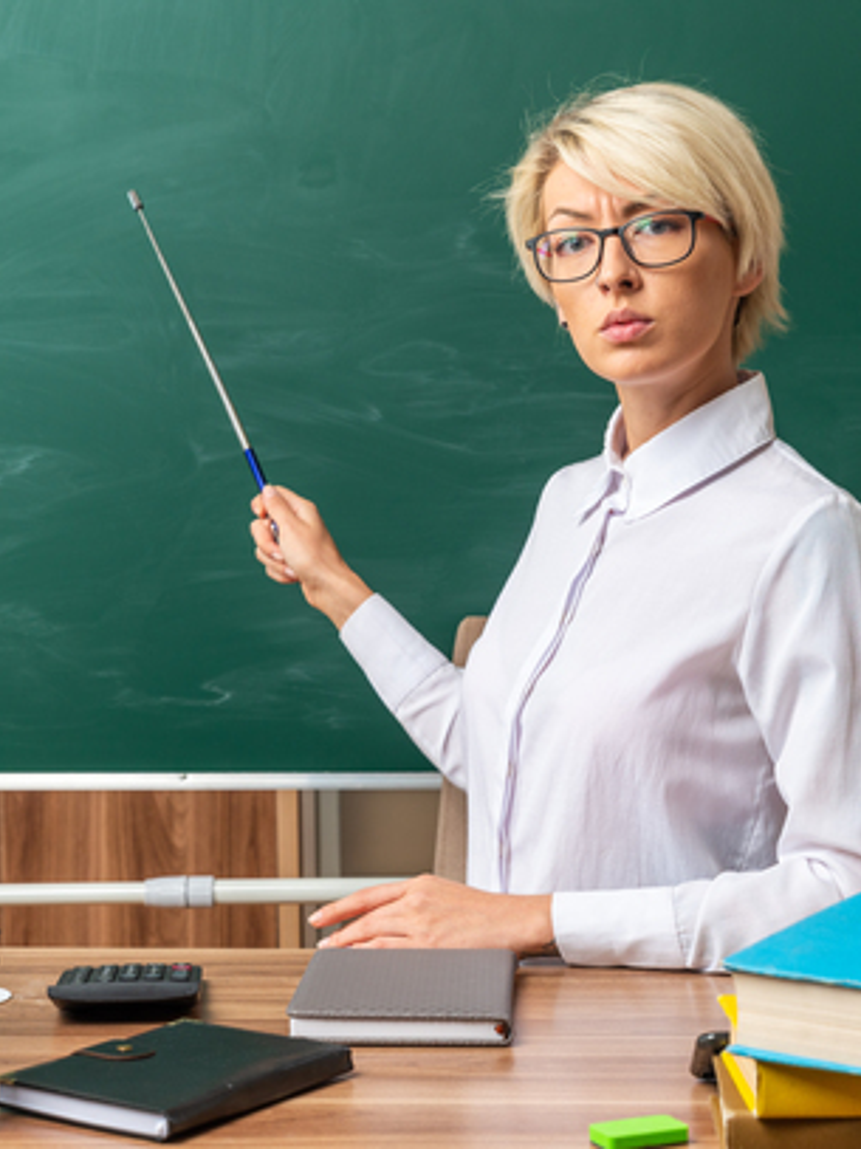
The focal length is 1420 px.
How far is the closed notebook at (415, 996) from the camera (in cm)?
99.3
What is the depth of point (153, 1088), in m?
0.875
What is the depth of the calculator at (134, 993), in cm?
105.4
